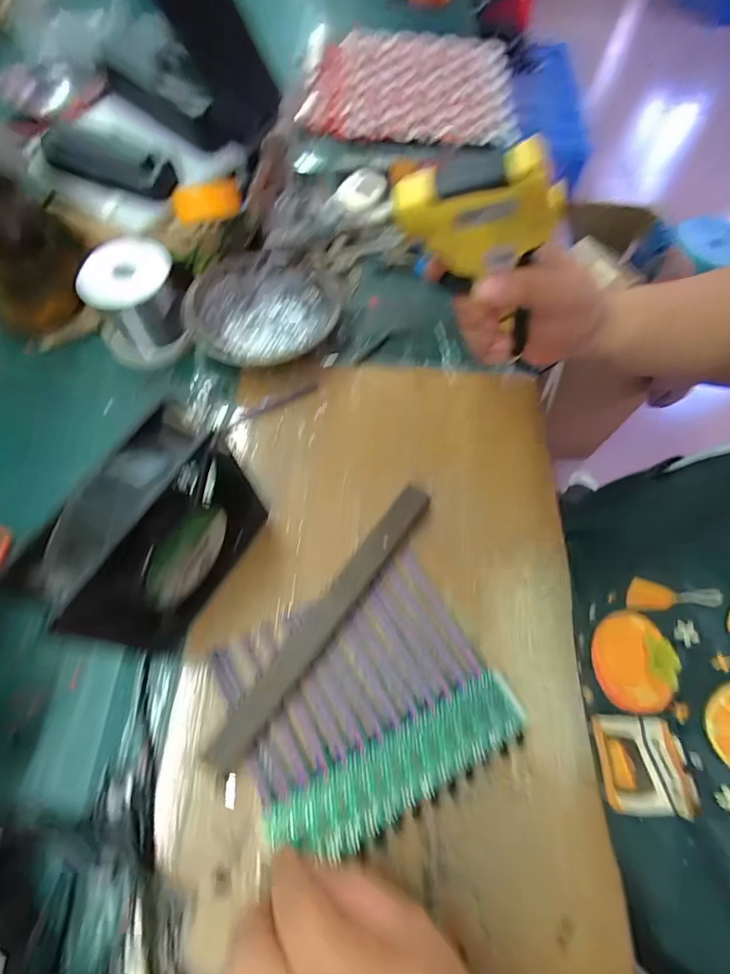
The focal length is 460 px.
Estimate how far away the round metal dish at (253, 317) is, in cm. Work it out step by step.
Endpoints: (183, 310), (341, 310)
Real size ~ 13.8 cm
Size in pixels = 341 - 183 = 158 px
Distance from the camera = focal length * real size / size in pixels = 460 * 13.8 / 158 = 40.2 cm
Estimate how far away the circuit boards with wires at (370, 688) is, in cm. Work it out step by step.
Endpoints: (265, 836), (517, 701)
Real size ~ 17.5 cm
Size in pixels = sqrt((517 - 265)**2 + (836 - 701)**2) = 286 px
Distance from the camera = focal length * real size / size in pixels = 460 * 17.5 / 286 = 28.1 cm
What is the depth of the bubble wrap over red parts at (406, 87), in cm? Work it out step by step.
Endpoints: (305, 84), (511, 91)
Real size ~ 27.1 cm
Size in pixels = sqrt((511 - 305)**2 + (91 - 84)**2) = 206 px
Distance from the camera = focal length * real size / size in pixels = 460 * 27.1 / 206 = 60.5 cm
